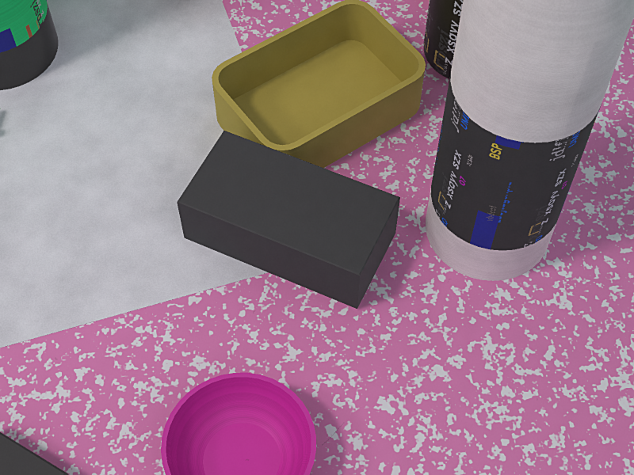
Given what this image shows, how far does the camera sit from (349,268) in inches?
25.26

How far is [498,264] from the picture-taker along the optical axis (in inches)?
26.50

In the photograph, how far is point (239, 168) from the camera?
68.3 cm

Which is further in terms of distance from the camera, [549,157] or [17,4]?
[17,4]

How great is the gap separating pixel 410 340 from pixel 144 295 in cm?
18.2

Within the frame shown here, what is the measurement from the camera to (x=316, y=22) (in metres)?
0.77

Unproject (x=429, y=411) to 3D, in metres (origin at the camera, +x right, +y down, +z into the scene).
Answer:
(0.071, 0.111, 0.640)

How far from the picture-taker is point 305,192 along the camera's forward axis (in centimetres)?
67.3

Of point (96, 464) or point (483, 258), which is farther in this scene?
point (483, 258)

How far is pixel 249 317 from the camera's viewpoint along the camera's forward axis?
676 millimetres

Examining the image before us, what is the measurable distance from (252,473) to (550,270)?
0.815 feet

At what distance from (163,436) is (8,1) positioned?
1.100ft

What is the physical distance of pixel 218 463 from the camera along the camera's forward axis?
2.026ft

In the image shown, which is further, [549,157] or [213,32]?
[213,32]

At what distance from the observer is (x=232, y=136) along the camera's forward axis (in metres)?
0.70

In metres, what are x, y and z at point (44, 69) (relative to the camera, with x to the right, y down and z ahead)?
(-0.213, -0.132, 0.789)

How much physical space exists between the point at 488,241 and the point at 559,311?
76mm

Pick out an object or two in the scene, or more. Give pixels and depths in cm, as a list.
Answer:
- tray [322,85]: 78.0 cm
